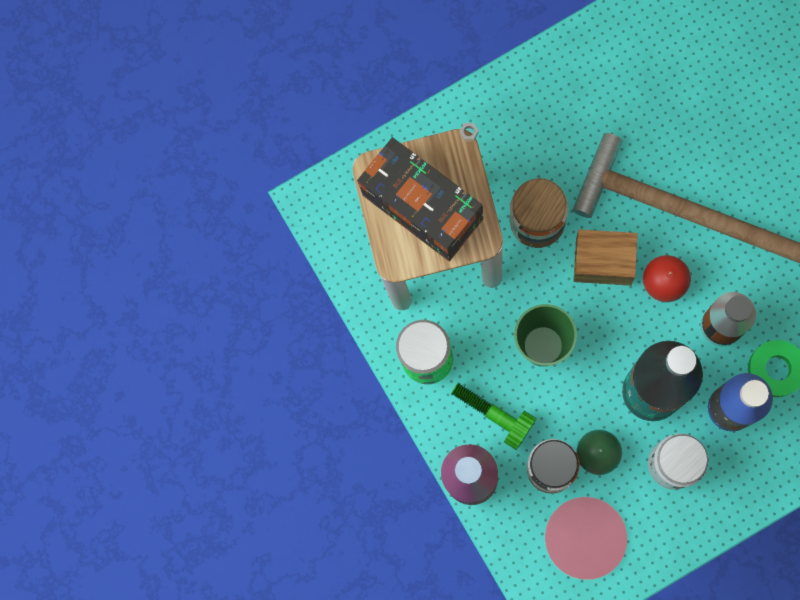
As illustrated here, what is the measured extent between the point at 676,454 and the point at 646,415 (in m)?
0.075

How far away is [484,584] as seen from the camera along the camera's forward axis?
8.305ft

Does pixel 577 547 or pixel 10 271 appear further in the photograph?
pixel 10 271

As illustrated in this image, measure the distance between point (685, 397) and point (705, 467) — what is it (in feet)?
0.414

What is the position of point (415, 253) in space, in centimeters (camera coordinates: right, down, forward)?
(1.8, -5.4, 166.0)

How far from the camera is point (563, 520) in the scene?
1.796m

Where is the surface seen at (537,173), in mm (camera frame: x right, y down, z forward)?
(181, -166, 1880)

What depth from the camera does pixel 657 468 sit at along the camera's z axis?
1722mm

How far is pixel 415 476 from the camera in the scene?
8.441 ft

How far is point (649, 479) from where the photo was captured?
1.801m

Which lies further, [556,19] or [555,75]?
[556,19]

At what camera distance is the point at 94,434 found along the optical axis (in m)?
2.626

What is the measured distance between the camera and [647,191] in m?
1.840

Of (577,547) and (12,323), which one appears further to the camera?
(12,323)

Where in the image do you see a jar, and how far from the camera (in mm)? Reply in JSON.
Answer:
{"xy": [538, 213], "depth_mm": 1772}

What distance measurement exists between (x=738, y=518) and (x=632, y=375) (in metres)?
0.258

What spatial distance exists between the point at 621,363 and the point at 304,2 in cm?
121.7

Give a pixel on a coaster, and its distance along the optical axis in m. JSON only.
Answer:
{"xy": [586, 538], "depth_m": 1.790}

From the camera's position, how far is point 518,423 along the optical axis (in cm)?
177.7
